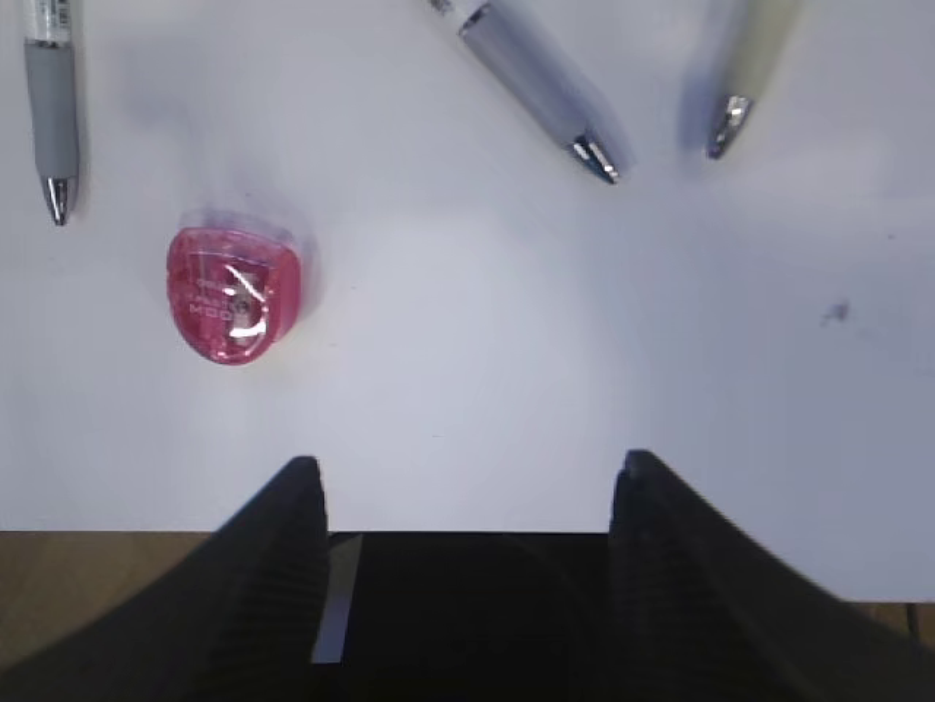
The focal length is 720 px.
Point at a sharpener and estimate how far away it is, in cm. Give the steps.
Location: (235, 293)
Edges: (234, 228), (234, 364)
Size in pixels = 364 - 228 = 136 px
Real size ~ 4.2 cm
Distance = focal length * real size / size in pixels = 720 * 4.2 / 136 = 22.2 cm
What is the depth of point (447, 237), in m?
0.216
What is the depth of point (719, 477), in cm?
22.4
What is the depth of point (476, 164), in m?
0.206
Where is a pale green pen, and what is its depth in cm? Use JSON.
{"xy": [745, 66], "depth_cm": 17.7}
